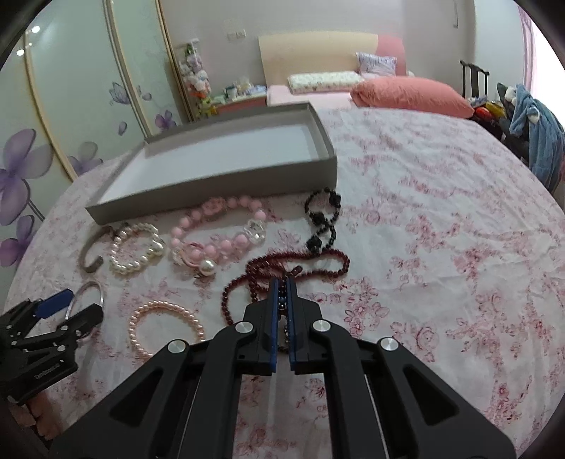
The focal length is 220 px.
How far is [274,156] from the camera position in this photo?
0.262 metres

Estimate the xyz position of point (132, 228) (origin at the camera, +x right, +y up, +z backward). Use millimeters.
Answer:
(-170, 1, -206)

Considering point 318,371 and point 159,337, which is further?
point 159,337

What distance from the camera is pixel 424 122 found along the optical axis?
0.313 metres

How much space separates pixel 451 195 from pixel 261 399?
0.807 ft

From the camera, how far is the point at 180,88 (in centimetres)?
171.9

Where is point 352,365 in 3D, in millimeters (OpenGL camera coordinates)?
(22, -42, -56)

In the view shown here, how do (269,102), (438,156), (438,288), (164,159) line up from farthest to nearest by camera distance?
1. (269,102)
2. (164,159)
3. (438,156)
4. (438,288)

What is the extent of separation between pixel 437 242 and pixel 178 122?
226.1cm

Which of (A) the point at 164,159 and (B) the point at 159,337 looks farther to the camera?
(A) the point at 164,159

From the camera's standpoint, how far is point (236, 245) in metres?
0.166

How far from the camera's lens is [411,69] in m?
1.602

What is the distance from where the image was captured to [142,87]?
3.797 ft

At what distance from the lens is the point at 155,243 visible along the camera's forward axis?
177 mm

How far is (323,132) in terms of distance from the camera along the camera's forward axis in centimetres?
23.0

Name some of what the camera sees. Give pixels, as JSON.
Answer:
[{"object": "dark-red bead necklace", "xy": [282, 268]}]

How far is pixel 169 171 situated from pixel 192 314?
9.44 inches

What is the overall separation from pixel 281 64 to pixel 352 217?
215.0 centimetres
